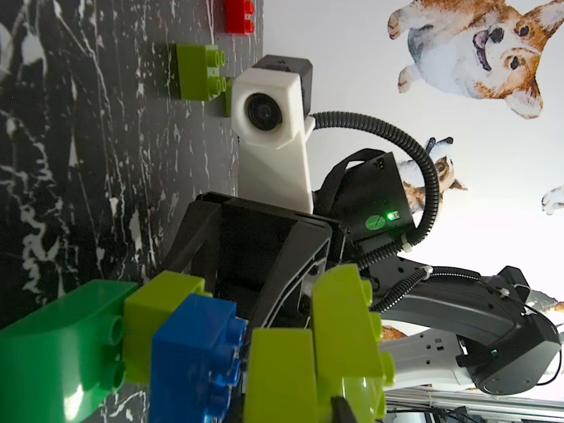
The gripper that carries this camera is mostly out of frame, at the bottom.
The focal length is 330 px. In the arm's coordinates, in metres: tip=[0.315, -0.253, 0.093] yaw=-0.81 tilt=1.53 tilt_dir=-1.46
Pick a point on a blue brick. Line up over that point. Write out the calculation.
Blue brick: pixel (196, 363)
Spot straight below the gripper: (65, 397)
Offset right in the picture ~ 0.011 m
Offset up in the picture ~ -0.005 m (measured in the arm's xy plane; from this camera angle, the point appears above the landing spot)
Picture right, in the arm's axes = (cos(yaw), sin(yaw)) = (cos(-0.81), sin(-0.81)) = (0.689, -0.724)
Picture up, in the arm's axes = (-sin(yaw), cos(yaw)) = (0.724, 0.689)
Move = offset right * picture right + offset up * picture up = 0.011 * (0.689, -0.724) + (-0.005) * (0.724, 0.689) = (0.004, -0.011) m
New position = tip + move = (0.315, -0.253) + (0.004, -0.011) = (0.319, -0.264) m
Length of the move = sqrt(0.004**2 + (-0.011)**2) = 0.012 m
Already lined up (within 0.02 m)? 0.012 < 0.02, so yes
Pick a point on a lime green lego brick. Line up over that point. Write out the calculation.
Lime green lego brick: pixel (159, 297)
Spot straight below the gripper: (65, 397)
Offset right in the picture ~ 0.033 m
Offset up in the picture ~ -0.015 m (measured in the arm's xy plane; from this camera angle, the point appears above the landing spot)
Picture right, in the arm's axes = (cos(yaw), sin(yaw)) = (cos(-0.81), sin(-0.81)) = (0.689, -0.724)
Picture up, in the arm's axes = (-sin(yaw), cos(yaw)) = (0.724, 0.689)
Move = offset right * picture right + offset up * picture up = 0.033 * (0.689, -0.724) + (-0.015) * (0.724, 0.689) = (0.012, -0.034) m
New position = tip + move = (0.315, -0.253) + (0.012, -0.034) = (0.327, -0.287) m
Length of the move = sqrt(0.012**2 + (-0.034)**2) = 0.036 m
Already lined up (within 0.02 m)? 0.036 >= 0.02, so no
